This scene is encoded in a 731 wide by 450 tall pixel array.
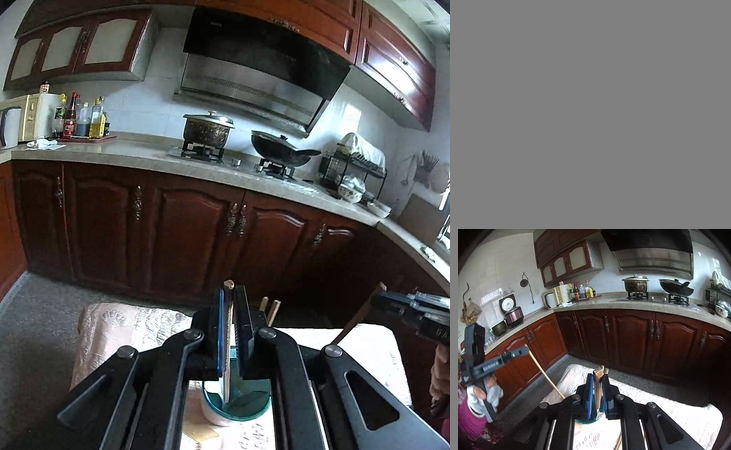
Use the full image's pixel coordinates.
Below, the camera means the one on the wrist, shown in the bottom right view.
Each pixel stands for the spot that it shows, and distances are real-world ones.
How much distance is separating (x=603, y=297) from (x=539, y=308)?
116.9 cm

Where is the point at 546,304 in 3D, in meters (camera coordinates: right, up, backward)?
(-0.682, 0.623, -1.246)

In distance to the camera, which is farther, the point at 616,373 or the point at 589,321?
the point at 616,373

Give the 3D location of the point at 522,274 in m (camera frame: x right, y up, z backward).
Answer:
(-1.197, 1.214, -1.043)

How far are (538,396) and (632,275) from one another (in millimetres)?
1871

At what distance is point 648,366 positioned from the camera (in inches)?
36.08

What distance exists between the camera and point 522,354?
18.2 cm

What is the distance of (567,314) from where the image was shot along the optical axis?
1145 mm

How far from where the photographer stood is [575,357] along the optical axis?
5.266ft

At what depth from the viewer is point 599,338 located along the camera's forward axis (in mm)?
1093

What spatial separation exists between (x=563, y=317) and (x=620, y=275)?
903mm

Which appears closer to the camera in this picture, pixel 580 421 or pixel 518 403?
pixel 580 421

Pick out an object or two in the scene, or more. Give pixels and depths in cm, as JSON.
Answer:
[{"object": "brown-handled utensil", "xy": [598, 378], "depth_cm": 11.6}]

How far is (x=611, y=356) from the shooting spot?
3.703 feet

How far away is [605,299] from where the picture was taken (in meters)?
0.998

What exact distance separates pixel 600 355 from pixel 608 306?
0.596m

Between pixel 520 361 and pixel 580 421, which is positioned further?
pixel 520 361

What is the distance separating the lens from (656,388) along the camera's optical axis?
0.902m
